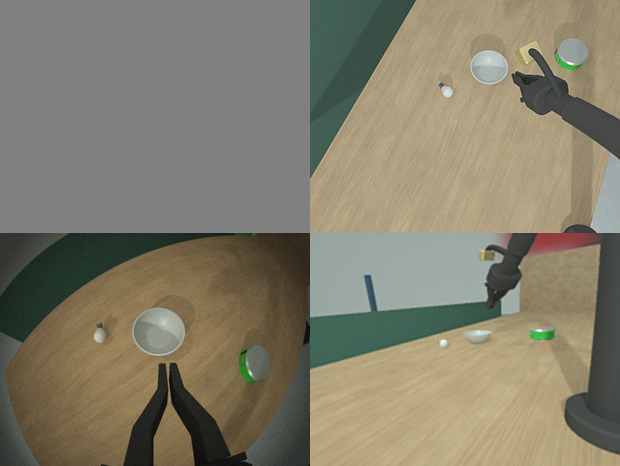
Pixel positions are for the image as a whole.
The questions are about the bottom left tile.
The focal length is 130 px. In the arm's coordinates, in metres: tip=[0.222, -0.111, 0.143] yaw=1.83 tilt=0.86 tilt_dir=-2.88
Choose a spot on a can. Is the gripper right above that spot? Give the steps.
Can: pixel (254, 363)
Where the gripper would land if lowered straight down: (162, 379)
Offset right in the picture ≈ 0.199 m
Offset up in the picture ≈ 0.013 m
Picture right, in the arm's axes = (cos(yaw), sin(yaw)) = (cos(1.83), sin(1.83)) = (-0.256, 0.967)
Picture up, in the arm's axes = (-sin(yaw), cos(yaw)) = (-0.967, -0.256)
Move = offset right × picture right + offset up × picture up = 0.199 × (-0.256, 0.967) + 0.013 × (-0.967, -0.256) = (-0.064, 0.189) m
Target = tip + move = (0.222, -0.111) + (-0.064, 0.189) = (0.158, 0.078) m
Length of the move = √((-0.064)² + 0.189²) = 0.200 m
Lined up (within 0.02 m)? 0.200 ≥ 0.02, so no
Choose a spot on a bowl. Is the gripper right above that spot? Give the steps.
Bowl: pixel (158, 331)
Where the gripper would land if lowered straight down: (162, 379)
Offset right in the picture ≈ -0.003 m
Offset up in the picture ≈ 0.098 m
Picture right, in the arm's axes = (cos(yaw), sin(yaw)) = (cos(1.83), sin(1.83)) = (-0.256, 0.967)
Picture up, in the arm's axes = (-sin(yaw), cos(yaw)) = (-0.967, -0.256)
Move = offset right × picture right + offset up × picture up = -0.003 × (-0.256, 0.967) + 0.098 × (-0.967, -0.256) = (-0.094, -0.028) m
Target = tip + move = (0.222, -0.111) + (-0.094, -0.028) = (0.128, -0.139) m
Length of the move = √((-0.094)² + (-0.028)²) = 0.098 m
Lined up (within 0.02 m)? 0.098 ≥ 0.02, so no
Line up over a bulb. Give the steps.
Bulb: pixel (99, 333)
Where the gripper would land if lowered straight down: (162, 379)
Offset right in the picture ≈ -0.123 m
Offset up in the picture ≈ 0.090 m
Picture right, in the arm's axes = (cos(yaw), sin(yaw)) = (cos(1.83), sin(1.83)) = (-0.256, 0.967)
Picture up, in the arm's axes = (-sin(yaw), cos(yaw)) = (-0.967, -0.256)
Move = offset right × picture right + offset up × picture up = -0.123 × (-0.256, 0.967) + 0.090 × (-0.967, -0.256) = (-0.056, -0.142) m
Target = tip + move = (0.222, -0.111) + (-0.056, -0.142) = (0.166, -0.253) m
Length of the move = √((-0.056)² + (-0.142)²) = 0.153 m
Already lined up (within 0.02 m)? 0.153 ≥ 0.02, so no
